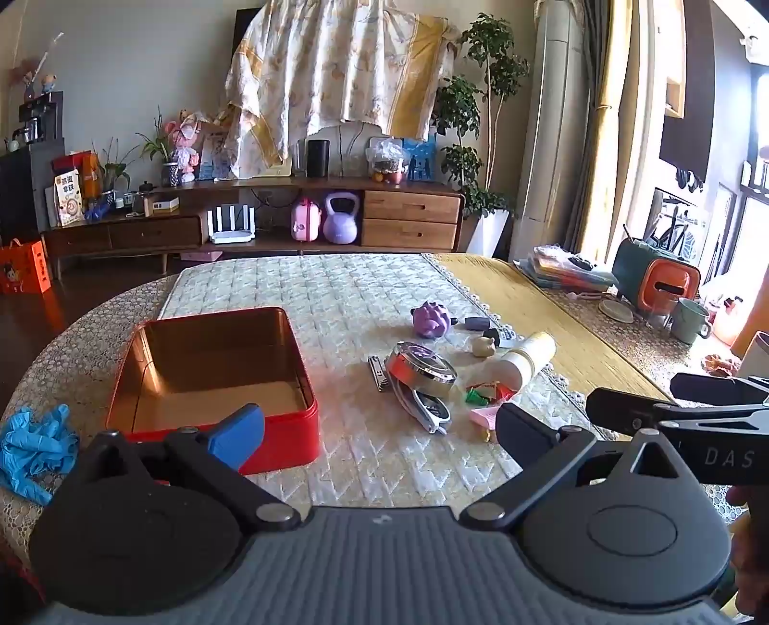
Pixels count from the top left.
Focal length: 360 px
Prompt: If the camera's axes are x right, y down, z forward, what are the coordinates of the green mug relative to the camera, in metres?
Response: (0.635, -0.006, 0.534)

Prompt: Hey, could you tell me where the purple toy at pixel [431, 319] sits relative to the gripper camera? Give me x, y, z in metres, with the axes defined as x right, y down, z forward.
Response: (0.066, -0.001, 0.470)

